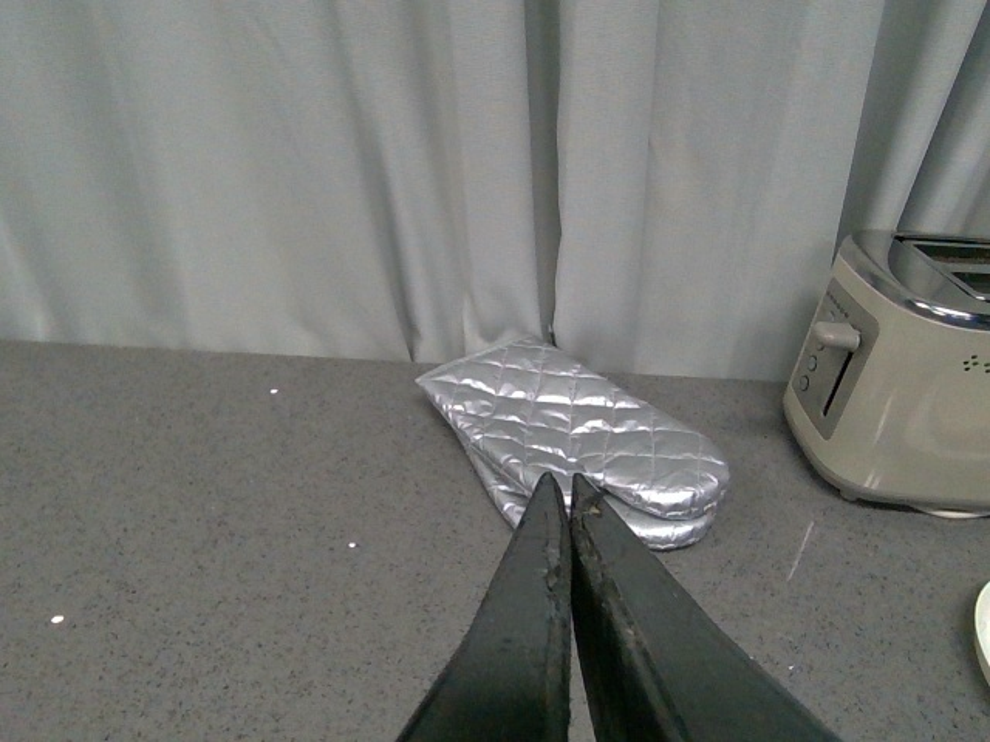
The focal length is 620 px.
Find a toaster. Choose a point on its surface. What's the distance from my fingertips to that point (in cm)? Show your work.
Where the fingertips would meet: at (556, 492), depth ~ 10.2 cm
Toaster: at (888, 387), depth ~ 44.8 cm
Forward = object depth - fingertip depth = 44.8 - 10.2 = 34.6 cm
Right of the fingertips ~ 27.8 cm
Down from the fingertips ~ -1.3 cm
Distance = sqrt(forward**2 + right**2 + down**2) = sqrt(34.6**2 + 27.8**2 + (-1.3)**2) = 44.4 cm
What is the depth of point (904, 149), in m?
0.522
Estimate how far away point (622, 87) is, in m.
0.497
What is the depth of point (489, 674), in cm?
6.1
